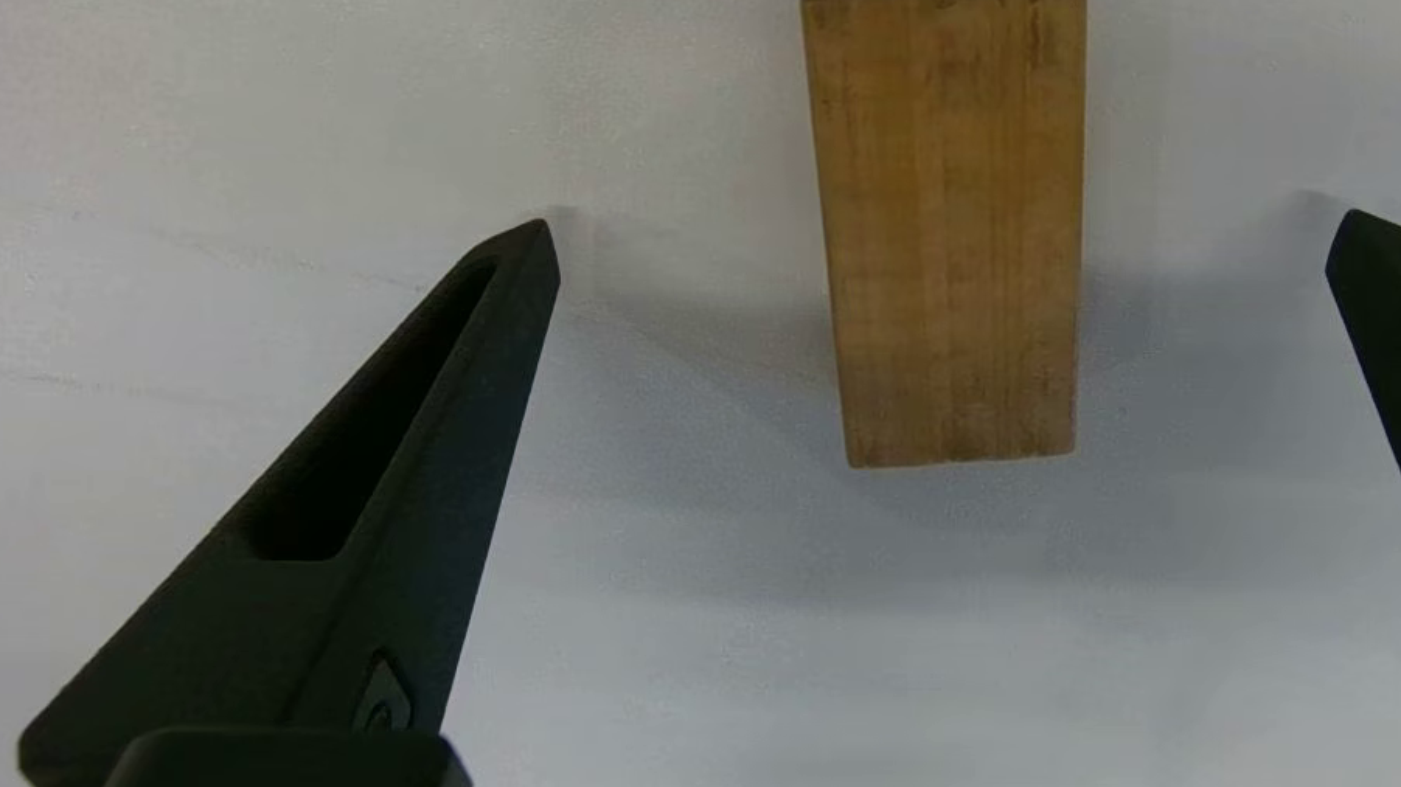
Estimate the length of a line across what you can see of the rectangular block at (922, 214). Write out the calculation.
Real span ≈ 3.5 cm
Opposite edges: (822, 221), (1083, 203)
Span in pixels = sqrt((1083 - 822)^2 + (221 - 203)^2) = 262 px
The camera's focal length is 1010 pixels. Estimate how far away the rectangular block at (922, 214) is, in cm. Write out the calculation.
Distance from the camera = focal length * real span / span in pixels = 1010 * 3.5 / 262 = 13.5 cm
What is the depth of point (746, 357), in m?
0.173
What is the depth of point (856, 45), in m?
0.126
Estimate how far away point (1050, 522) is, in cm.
19.0
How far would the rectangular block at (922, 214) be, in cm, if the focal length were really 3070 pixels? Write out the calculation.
Distance from the camera = focal length * real span / span in pixels = 3070 * 3.5 / 262 = 41.0 cm
